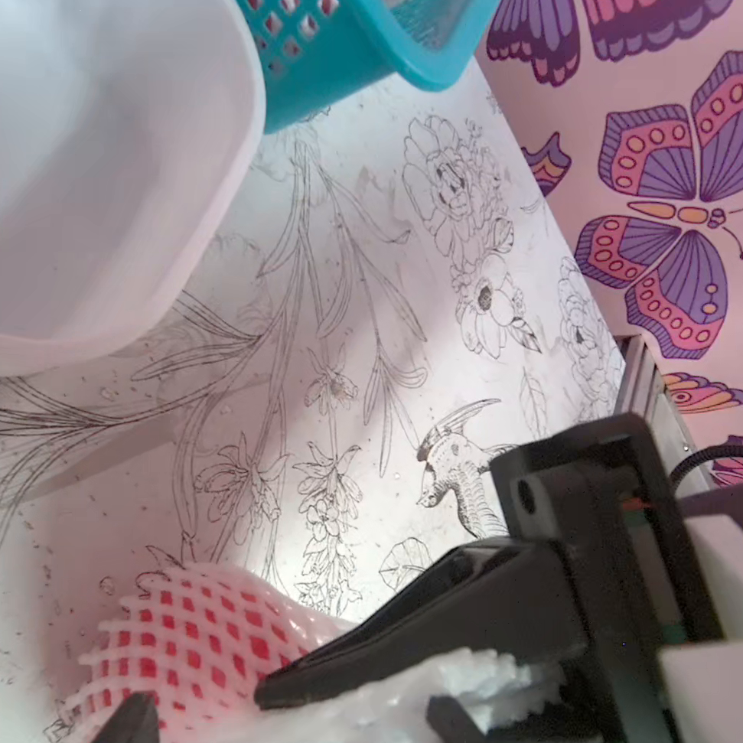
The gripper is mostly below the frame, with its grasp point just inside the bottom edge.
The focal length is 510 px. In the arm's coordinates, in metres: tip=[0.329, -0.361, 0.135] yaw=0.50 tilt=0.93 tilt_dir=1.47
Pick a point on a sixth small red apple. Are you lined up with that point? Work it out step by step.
Sixth small red apple: pixel (190, 650)
Going straight down, the gripper lands at: (134, 664)
Error right in the picture ≈ 0.010 m
Error up in the picture ≈ 0.005 m
Picture right, in the arm's axes = (cos(yaw), sin(yaw)) = (cos(0.50), sin(0.50)) = (0.878, 0.479)
Picture up, in the arm's axes = (-sin(yaw), cos(yaw)) = (-0.479, 0.878)
Move = error right × picture right + error up × picture up = 0.010 × (0.878, 0.479) + 0.005 × (-0.479, 0.878) = (0.006, 0.009) m
Target = tip + move = (0.329, -0.361) + (0.006, 0.009) = (0.335, -0.352) m
Distance to move = √(0.006² + 0.009²) = 0.011 m
Lined up (within 0.02 m)? 0.011 < 0.02, so yes
